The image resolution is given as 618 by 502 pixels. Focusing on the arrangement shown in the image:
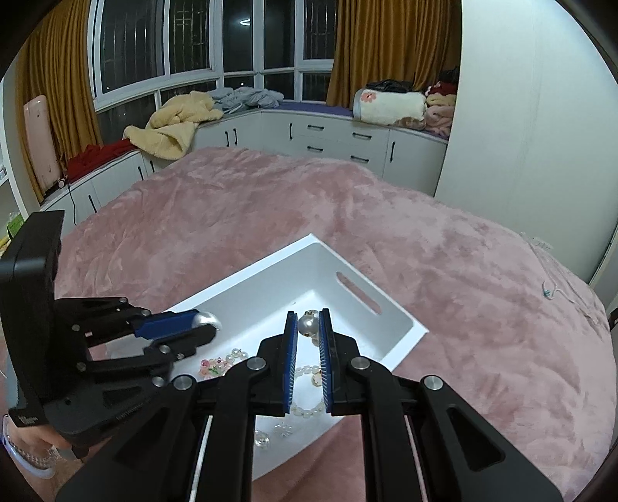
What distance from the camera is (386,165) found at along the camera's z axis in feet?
4.596

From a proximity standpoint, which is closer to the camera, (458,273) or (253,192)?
(458,273)

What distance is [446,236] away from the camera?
0.478 m

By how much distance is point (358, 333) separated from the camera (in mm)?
308

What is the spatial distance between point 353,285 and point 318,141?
153.9 centimetres

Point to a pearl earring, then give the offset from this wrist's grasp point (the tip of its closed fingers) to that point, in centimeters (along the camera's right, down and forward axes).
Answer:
(307,325), offset (-0.2, -0.2, -1.2)

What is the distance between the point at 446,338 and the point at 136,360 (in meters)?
0.376

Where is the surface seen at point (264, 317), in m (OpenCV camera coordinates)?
(-0.064, 0.085, 0.321)

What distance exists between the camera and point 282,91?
2064 millimetres

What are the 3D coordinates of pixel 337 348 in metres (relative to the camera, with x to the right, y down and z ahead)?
(0.011, 0.037, 0.090)

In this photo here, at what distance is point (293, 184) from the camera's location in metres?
0.519

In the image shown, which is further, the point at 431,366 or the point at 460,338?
the point at 460,338

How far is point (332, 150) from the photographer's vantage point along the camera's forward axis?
155.3 cm

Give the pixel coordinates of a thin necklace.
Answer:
[549, 286]

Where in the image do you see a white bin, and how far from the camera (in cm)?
[402,340], 20.4 cm

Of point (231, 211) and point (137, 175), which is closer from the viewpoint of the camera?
point (231, 211)

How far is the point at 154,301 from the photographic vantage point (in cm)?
30.4

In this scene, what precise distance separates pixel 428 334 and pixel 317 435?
243 mm

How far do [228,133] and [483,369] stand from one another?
1851 millimetres

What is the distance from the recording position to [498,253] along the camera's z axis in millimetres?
430
